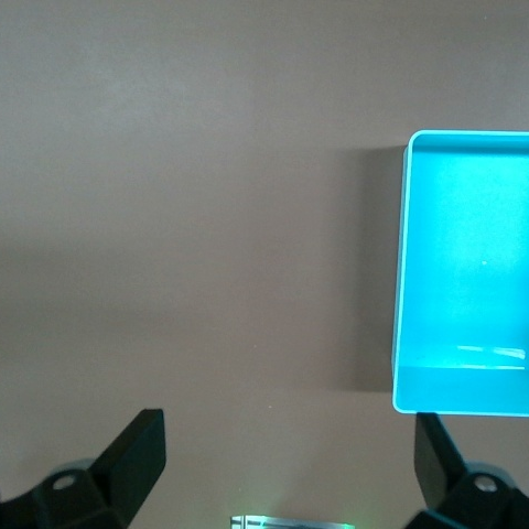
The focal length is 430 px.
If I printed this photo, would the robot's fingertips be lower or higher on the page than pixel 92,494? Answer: Higher
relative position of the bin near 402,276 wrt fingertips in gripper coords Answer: Right by 101 mm, up by 14 mm and forward by 301 mm
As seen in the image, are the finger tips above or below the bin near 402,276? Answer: Below
